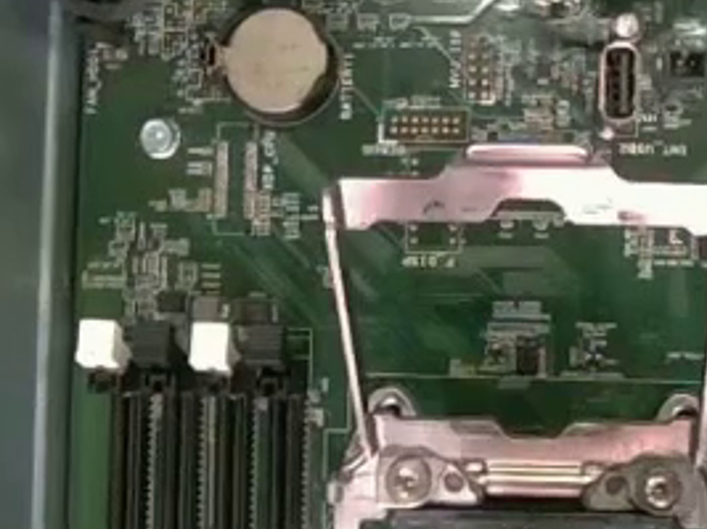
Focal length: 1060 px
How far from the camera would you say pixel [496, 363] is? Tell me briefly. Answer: The z-distance from the camera to pixel [496, 363] is 19.8 cm.
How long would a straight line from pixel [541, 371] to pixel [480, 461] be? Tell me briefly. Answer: The vector from pixel [541, 371] to pixel [480, 461] has a length of 2.1 cm.
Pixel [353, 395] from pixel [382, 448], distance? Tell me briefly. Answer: The vector from pixel [353, 395] to pixel [382, 448] has a length of 1.1 cm.
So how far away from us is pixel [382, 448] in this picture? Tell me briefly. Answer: The distance between the lens and pixel [382, 448] is 19.6 cm.
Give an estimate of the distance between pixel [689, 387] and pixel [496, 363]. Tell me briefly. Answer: Pixel [496, 363] lies at a distance from pixel [689, 387] of about 3.7 cm.
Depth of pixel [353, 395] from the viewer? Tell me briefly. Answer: Pixel [353, 395] sits 19.8 cm from the camera.
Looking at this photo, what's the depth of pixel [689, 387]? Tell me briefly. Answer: Pixel [689, 387] is at a depth of 19.0 cm.
